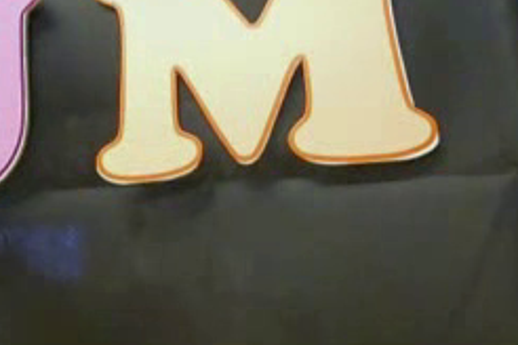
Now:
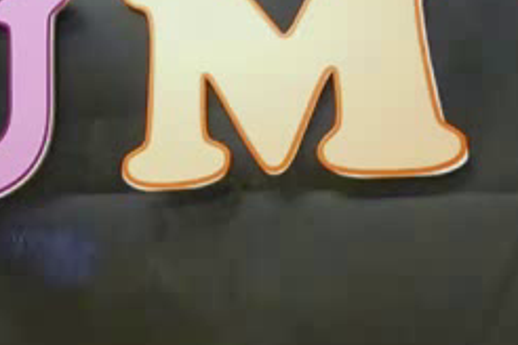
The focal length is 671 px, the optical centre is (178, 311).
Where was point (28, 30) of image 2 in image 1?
[2, 29]
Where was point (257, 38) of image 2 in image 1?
[227, 30]
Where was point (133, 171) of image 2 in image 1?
[107, 165]
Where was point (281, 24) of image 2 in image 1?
[249, 15]
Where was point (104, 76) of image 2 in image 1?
[77, 72]
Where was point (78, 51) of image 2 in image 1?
[52, 48]
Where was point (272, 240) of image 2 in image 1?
[247, 230]
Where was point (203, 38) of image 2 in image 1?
[173, 32]
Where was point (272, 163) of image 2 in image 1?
[244, 152]
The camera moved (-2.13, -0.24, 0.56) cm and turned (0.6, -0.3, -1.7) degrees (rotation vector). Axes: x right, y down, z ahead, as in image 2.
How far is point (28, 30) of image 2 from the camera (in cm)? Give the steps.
Same point in image 1: (2, 29)
Lens distortion: too large to triangulate
Depth by eye ≈ 79.8 cm
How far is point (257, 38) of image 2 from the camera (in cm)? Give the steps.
Same point in image 1: (227, 30)
Lens distortion: too large to triangulate
Depth by eye ≈ 69.1 cm
